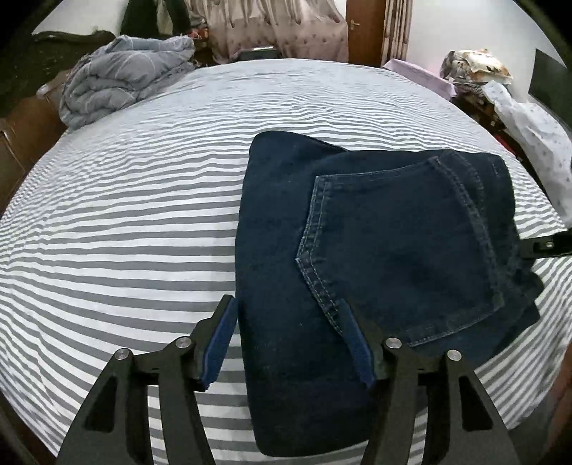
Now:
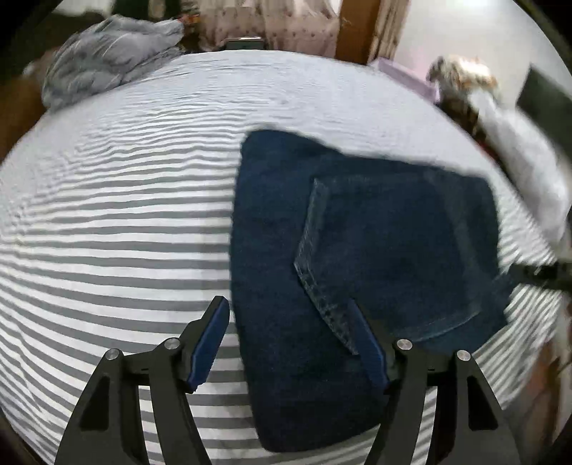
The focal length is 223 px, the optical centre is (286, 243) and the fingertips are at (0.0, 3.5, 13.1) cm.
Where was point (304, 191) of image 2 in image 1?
[307, 188]
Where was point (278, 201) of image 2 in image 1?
[281, 200]
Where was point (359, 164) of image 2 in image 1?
[362, 157]
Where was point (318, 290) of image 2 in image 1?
[321, 286]
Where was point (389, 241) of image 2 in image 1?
[394, 233]
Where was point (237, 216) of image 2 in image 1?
[243, 217]
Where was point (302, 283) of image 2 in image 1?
[305, 279]
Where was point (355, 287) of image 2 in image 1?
[359, 281]
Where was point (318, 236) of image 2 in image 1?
[320, 232]
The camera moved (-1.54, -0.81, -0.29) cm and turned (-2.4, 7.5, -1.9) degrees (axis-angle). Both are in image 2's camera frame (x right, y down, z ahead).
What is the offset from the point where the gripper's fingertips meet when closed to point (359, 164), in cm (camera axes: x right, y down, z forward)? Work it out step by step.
Match in image 1: (362, 157)
Lens distortion: too large to triangulate
Estimated depth ~ 20.8 cm
Right of the camera ~ 7.4 cm
Down from the camera ~ -8.0 cm
Offset = (right, down, depth) - fingertips = (7.4, -8.0, 20.8) - (0.0, 3.5, 13.1) = (7.4, -11.5, 7.7) cm
Between the fingers? no
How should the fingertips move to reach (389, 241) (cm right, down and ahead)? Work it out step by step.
Match in image 1: (394, 233)
Lens distortion: too large to triangulate
Estimated depth ~ 16.9 cm
Right of the camera ~ 8.4 cm
Down from the camera ~ -0.1 cm
Offset = (right, down, depth) - fingertips = (8.4, -0.1, 16.9) - (0.0, 3.5, 13.1) = (8.4, -3.6, 3.8) cm
Between the fingers? no
